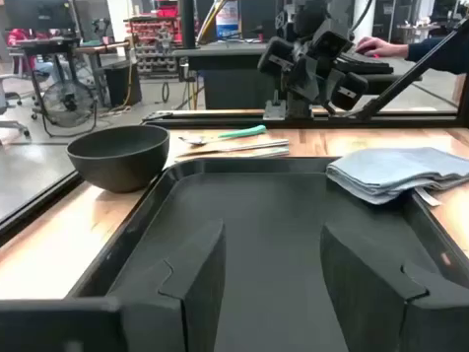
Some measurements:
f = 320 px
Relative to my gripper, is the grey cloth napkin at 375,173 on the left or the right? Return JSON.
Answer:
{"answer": "right"}
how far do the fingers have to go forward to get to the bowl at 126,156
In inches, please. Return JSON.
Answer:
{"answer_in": 12.7}
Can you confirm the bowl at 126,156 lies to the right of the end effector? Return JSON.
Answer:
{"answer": false}
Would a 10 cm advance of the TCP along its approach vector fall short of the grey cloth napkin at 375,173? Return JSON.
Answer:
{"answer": true}
